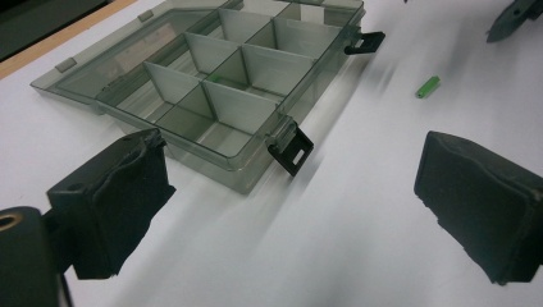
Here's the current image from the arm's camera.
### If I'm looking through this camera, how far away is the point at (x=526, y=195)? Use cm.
5.7

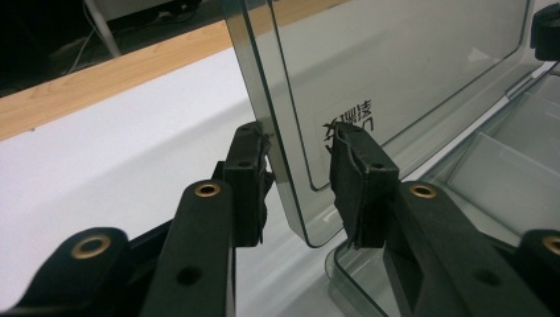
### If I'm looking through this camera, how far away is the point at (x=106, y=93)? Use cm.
26.8

